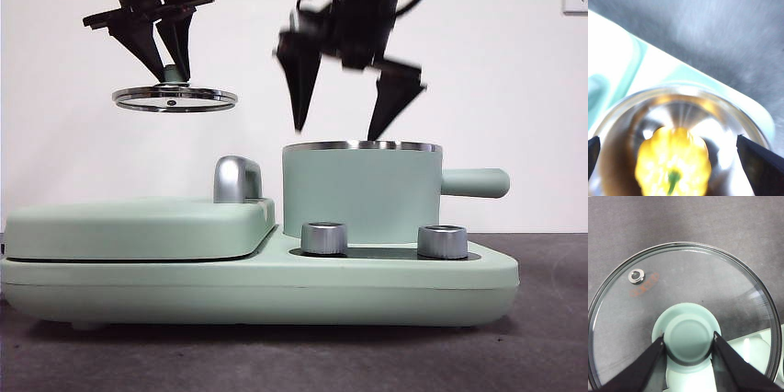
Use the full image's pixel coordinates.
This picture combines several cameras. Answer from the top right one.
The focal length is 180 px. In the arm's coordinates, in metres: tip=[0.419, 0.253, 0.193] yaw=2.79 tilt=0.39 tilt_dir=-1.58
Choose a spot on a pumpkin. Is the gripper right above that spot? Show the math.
Pumpkin: at (673, 163)
Spot straight below the gripper: (677, 126)
Offset right in the picture ≈ -0.002 m
Offset up in the picture ≈ -0.033 m
Picture right, in the arm's axes = (cos(yaw), sin(yaw)) = (cos(2.79), sin(2.79)) = (-0.939, 0.344)
Picture up, in the arm's axes = (-sin(yaw), cos(yaw)) = (-0.344, -0.939)
Move = offset right × picture right + offset up × picture up = -0.002 × (-0.939, 0.344) + (-0.033) × (-0.344, -0.939) = (0.013, 0.030) m
Target = tip + move = (0.419, 0.253) + (0.013, 0.030) = (0.432, 0.283) m
Distance to move = √(0.013² + 0.030²) = 0.033 m
Lined up (within 0.02 m)? 0.033 ≥ 0.02, so no
